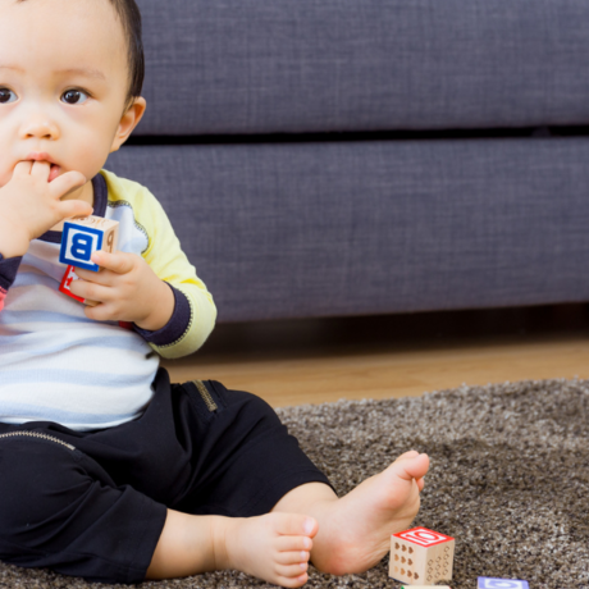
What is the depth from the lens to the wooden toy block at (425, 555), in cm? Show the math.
Edges: (389, 554), (454, 554)
Actual size parallel to the image plane ≈ 4.3 cm
Size in the image = 454 - 389 = 65 px
Focal length ≈ 1030 px
Depth = focal length * actual size / size in the image = 1030 * 4.3 / 65 = 68.1 cm
